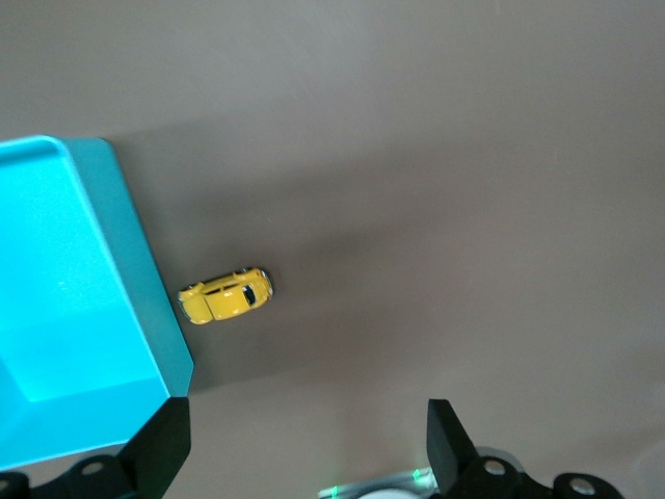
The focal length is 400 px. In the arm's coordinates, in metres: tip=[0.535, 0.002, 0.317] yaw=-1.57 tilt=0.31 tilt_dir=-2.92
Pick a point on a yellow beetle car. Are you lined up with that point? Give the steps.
Yellow beetle car: at (241, 291)
Where the gripper would land: (305, 200)
Error right in the picture ≈ -0.078 m
Error up in the picture ≈ -0.096 m
Picture right, in the arm's axes = (cos(yaw), sin(yaw)) = (cos(-1.57), sin(-1.57)) = (0.001, -1.000)
Picture up, in the arm's axes = (-sin(yaw), cos(yaw)) = (1.000, 0.001)
Move = error right × picture right + error up × picture up = -0.078 × (0.001, -1.000) + (-0.096) × (1.000, 0.001) = (-0.096, 0.078) m
New position = tip + move = (0.535, 0.002) + (-0.096, 0.078) = (0.439, 0.080) m
Length of the move = √((-0.096)² + 0.078²) = 0.124 m
Lined up (within 0.02 m)? 0.124 ≥ 0.02, so no
